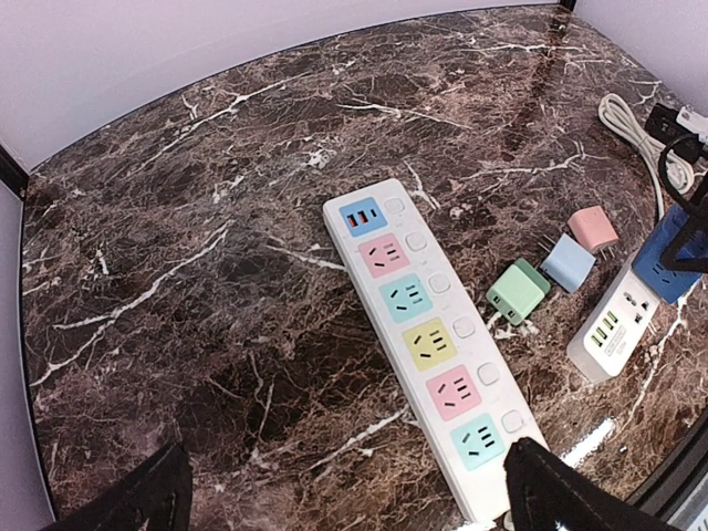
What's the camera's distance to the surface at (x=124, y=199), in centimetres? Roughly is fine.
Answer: 40 centimetres.
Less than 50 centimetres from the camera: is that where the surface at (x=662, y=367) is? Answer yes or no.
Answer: Yes.
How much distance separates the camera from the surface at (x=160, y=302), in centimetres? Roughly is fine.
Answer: 34 centimetres.
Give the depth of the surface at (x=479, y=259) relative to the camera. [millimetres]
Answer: 345 millimetres.
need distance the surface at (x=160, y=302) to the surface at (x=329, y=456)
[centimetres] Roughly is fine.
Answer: 21 centimetres.
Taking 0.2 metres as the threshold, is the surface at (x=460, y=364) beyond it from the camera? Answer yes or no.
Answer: Yes.
